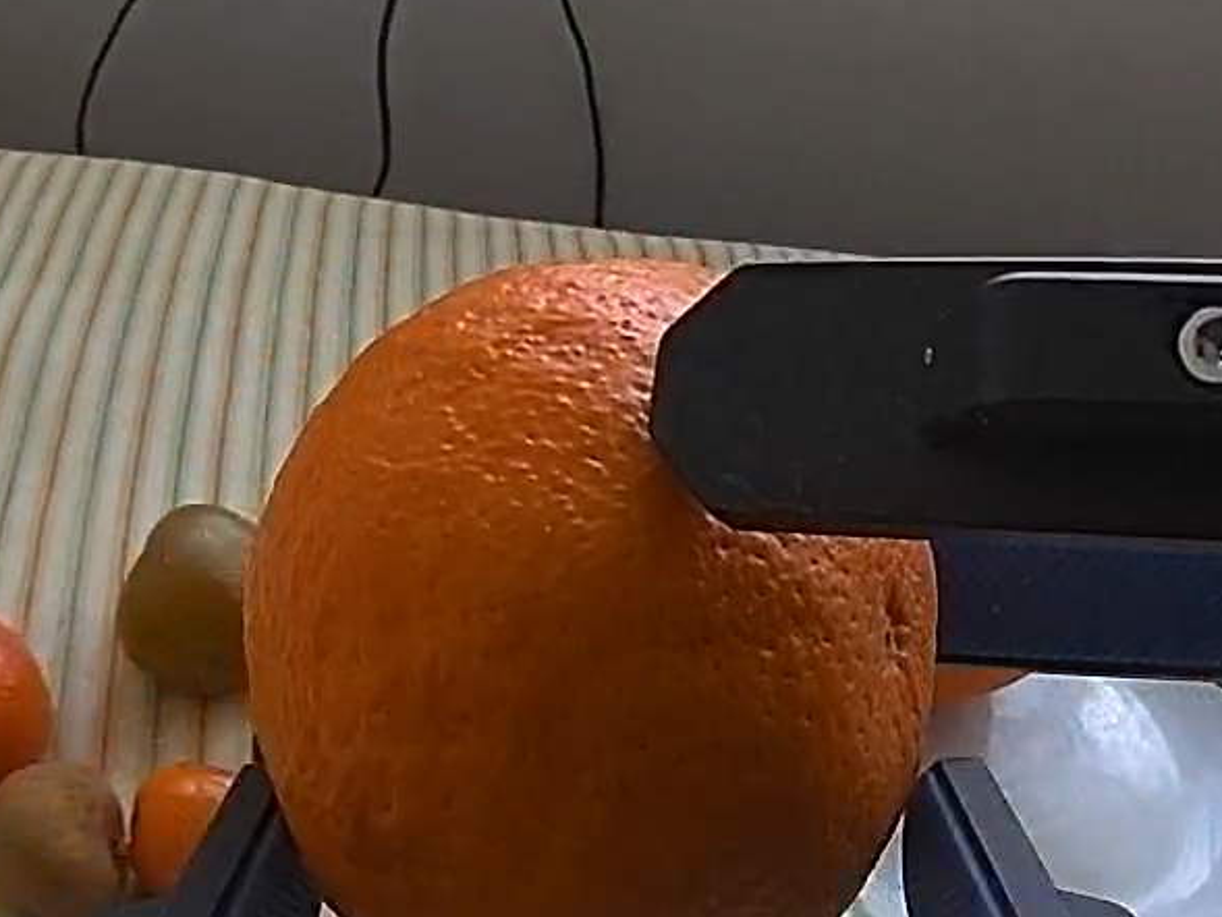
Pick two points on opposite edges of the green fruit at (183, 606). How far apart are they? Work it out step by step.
Physical size ≈ 3.4 cm
Endpoints: (178, 692), (191, 505)
Apparent size = sqrt((191 - 178)^2 + (692 - 505)^2) = 187 px
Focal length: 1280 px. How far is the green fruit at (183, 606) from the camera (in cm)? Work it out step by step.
Distance from the camera = focal length * physical size / apparent size = 1280 * 3.4 / 187 = 23.3 cm
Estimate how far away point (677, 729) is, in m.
0.095
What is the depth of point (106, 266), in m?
0.316
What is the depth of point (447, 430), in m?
0.101
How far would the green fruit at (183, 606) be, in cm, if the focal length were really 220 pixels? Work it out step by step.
Distance from the camera = focal length * physical size / apparent size = 220 * 3.4 / 187 = 4.0 cm
